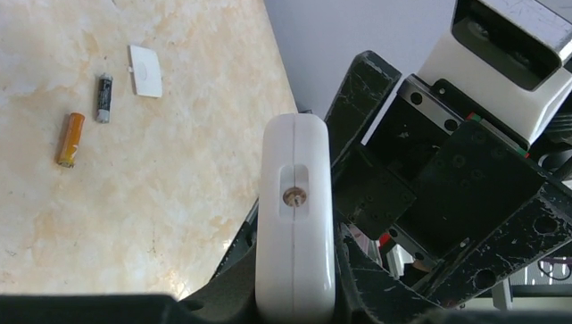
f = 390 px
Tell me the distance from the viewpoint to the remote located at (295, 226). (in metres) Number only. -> 0.08
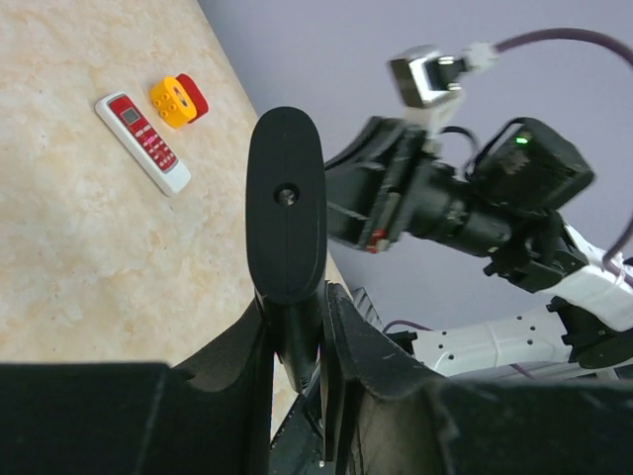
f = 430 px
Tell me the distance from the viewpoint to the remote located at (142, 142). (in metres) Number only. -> 0.50
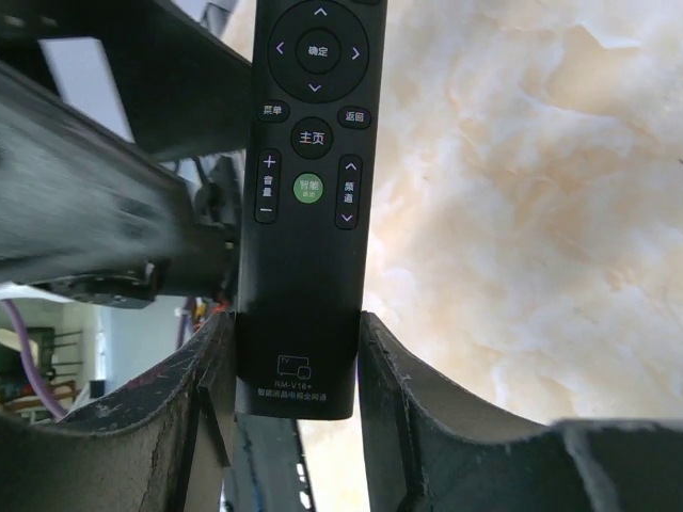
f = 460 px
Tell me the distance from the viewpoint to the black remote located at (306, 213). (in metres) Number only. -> 0.14
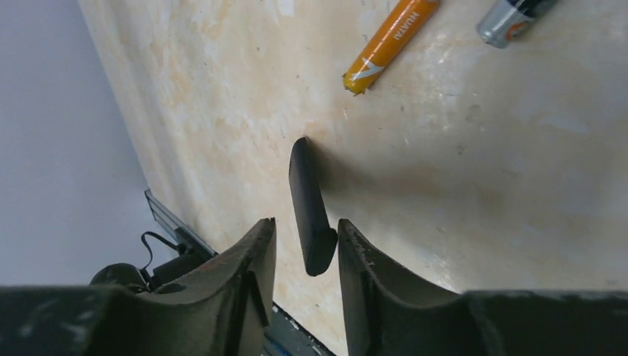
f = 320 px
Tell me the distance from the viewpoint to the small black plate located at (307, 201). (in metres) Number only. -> 0.15
